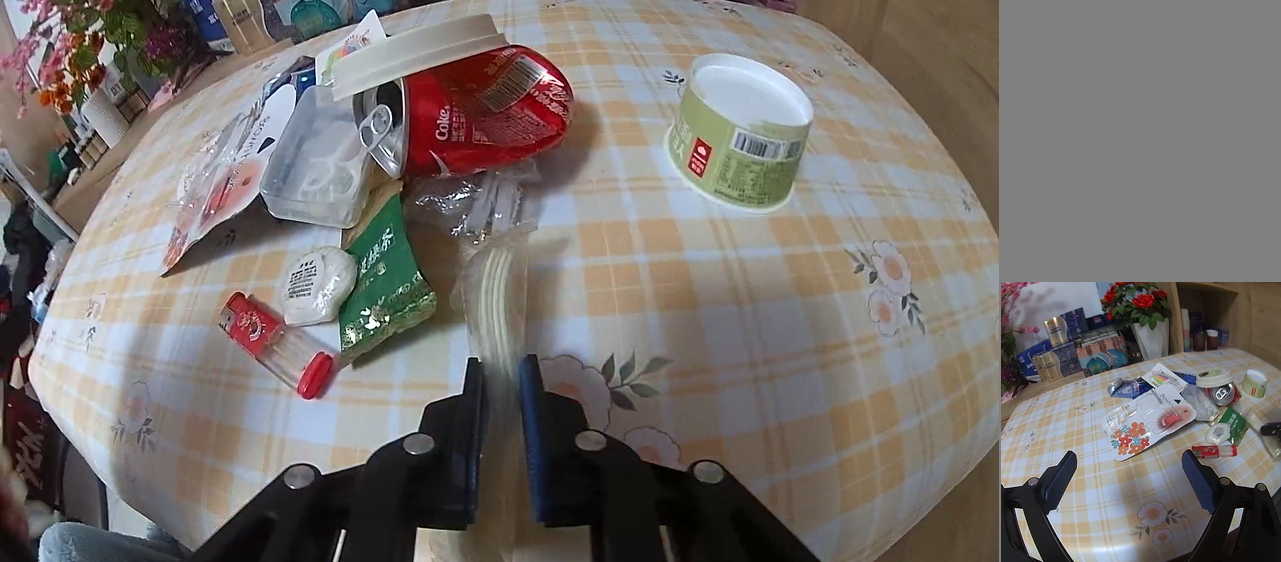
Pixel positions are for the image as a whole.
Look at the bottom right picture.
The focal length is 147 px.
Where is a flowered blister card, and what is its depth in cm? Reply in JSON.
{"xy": [1146, 429], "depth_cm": 25.3}
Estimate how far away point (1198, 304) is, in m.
0.72
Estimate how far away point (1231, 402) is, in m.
0.24
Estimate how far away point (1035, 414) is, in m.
0.42
